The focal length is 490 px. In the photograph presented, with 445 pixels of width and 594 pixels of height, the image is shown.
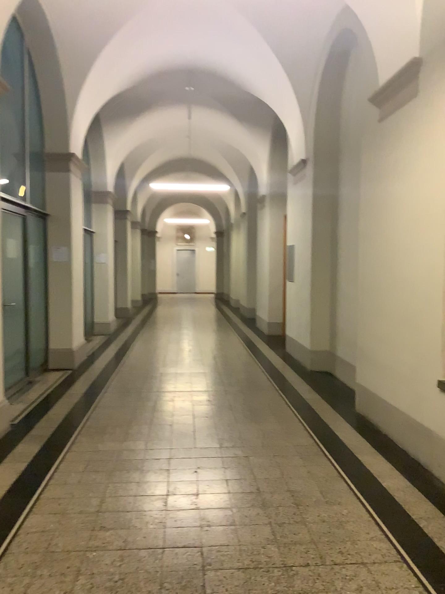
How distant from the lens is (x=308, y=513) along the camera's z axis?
2939 mm

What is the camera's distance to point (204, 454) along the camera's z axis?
12.6 feet

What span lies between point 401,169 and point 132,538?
132 inches

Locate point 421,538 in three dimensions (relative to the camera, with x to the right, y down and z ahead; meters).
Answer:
(1.09, 1.35, 2.68)

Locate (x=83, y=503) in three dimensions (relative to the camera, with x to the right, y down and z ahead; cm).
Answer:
(-85, 131, 304)

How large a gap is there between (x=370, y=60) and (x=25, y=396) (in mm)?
4549

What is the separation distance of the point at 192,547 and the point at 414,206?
2.86m

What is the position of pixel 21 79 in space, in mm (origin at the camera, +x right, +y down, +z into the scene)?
(-1821, -1918, 4473)

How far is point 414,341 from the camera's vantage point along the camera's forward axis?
3.78 meters

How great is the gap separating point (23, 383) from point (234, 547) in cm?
318

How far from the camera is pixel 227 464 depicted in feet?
12.0

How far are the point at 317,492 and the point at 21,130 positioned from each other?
4.05m

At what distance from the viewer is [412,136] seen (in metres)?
3.86

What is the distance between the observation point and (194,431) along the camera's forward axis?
4.35 meters

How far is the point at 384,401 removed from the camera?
14.6ft

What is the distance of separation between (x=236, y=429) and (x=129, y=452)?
3.34 ft

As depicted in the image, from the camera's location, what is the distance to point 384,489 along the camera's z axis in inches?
128

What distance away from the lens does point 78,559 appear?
97.2 inches
